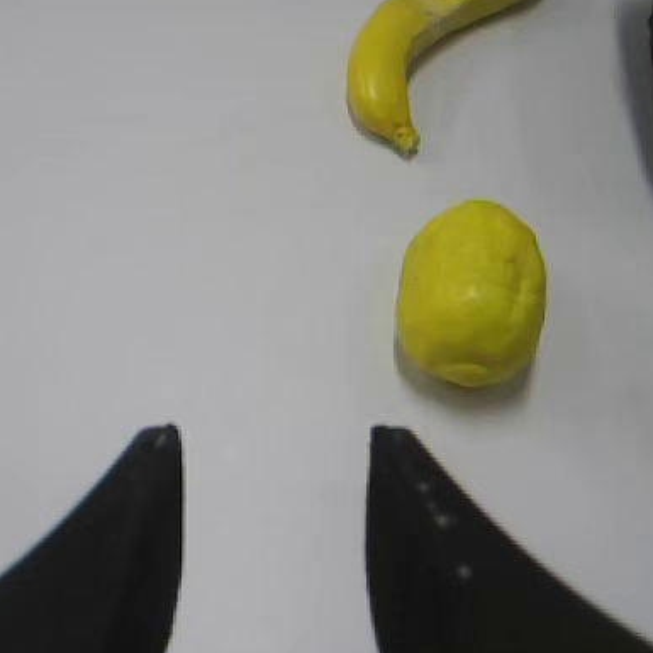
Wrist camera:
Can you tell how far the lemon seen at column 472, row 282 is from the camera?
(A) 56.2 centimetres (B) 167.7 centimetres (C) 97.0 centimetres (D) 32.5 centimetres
D
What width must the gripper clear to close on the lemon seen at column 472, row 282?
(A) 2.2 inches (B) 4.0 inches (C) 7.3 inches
A
